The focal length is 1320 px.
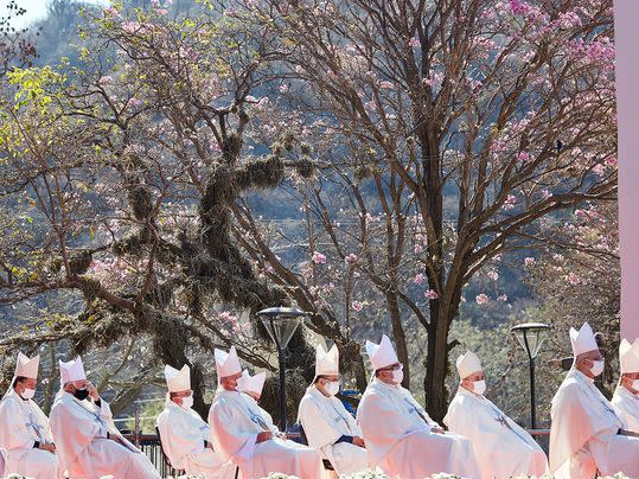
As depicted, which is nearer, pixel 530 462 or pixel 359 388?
pixel 530 462

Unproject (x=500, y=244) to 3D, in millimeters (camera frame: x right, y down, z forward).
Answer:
(3171, 93, 23196)

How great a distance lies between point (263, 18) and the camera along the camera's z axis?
2376cm

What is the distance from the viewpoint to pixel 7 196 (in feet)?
70.6

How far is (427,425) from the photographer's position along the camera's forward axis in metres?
14.3

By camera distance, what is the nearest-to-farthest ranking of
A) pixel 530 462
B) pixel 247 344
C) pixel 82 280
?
pixel 530 462 < pixel 82 280 < pixel 247 344

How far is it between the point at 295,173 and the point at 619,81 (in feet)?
32.0

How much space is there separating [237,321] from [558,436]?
12.5 metres

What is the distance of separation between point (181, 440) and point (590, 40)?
35.1ft

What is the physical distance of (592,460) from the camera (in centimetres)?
1374

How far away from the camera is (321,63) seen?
23.8 metres

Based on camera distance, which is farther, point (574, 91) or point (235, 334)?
point (235, 334)

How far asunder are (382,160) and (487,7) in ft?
10.6

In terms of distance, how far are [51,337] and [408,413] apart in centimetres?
916

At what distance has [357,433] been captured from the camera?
50.9 feet

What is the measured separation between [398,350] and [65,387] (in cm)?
1077

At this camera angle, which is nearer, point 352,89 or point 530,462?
point 530,462

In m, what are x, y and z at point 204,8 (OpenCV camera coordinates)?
(-2.19, -4.40, 25.21)

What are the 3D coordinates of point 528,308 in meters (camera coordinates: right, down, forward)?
(6.33, 2.10, 40.29)

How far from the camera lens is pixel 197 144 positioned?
929 inches

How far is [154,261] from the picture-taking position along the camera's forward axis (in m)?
22.2

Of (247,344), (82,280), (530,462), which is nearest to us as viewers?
(530,462)

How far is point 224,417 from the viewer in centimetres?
1467
